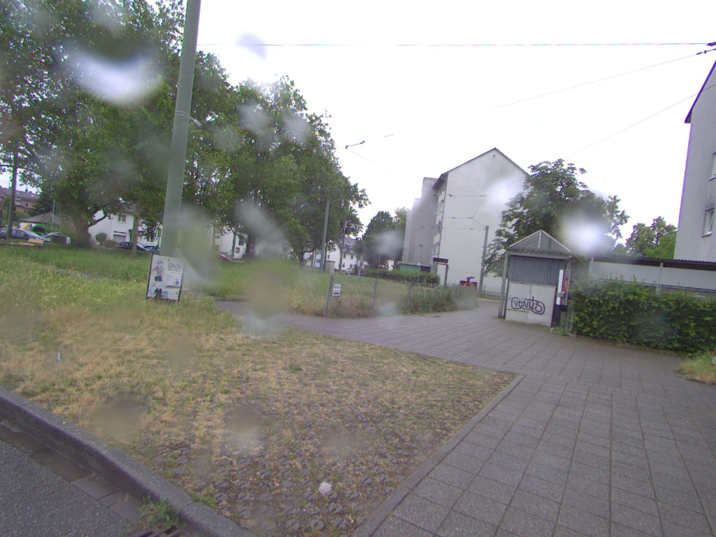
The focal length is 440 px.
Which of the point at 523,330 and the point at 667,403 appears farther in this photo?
the point at 523,330

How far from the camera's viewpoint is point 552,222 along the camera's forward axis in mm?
40676

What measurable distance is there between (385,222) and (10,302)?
70.5 metres

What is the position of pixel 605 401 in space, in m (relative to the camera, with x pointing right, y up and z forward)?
(3.36, -1.73, 5.93)

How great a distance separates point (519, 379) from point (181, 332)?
555 centimetres

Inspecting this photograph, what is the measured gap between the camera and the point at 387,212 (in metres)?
76.8

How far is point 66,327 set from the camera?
6.60 metres

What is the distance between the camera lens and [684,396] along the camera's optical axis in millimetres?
6693

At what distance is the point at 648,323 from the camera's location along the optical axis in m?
11.6

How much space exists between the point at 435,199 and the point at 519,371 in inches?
2285

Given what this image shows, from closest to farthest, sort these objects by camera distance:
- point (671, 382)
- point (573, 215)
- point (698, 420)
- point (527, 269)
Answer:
point (698, 420)
point (671, 382)
point (527, 269)
point (573, 215)

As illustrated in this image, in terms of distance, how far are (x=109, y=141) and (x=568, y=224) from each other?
113ft

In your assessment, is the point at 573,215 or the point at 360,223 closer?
the point at 573,215

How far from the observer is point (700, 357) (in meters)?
8.90

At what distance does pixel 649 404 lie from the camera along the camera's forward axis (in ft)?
19.6

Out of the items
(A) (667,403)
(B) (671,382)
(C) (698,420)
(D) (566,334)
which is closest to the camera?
(C) (698,420)

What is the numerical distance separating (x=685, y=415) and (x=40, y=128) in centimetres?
3368

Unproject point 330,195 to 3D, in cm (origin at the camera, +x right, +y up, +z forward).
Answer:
(-273, 680, 4289)

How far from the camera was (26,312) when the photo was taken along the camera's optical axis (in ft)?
22.4

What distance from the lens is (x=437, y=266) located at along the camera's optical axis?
55.1 metres

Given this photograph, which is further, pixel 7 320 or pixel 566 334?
pixel 566 334

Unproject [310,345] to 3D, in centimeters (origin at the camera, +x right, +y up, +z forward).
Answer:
(-82, -129, 768)

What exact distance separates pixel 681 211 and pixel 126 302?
27075 mm
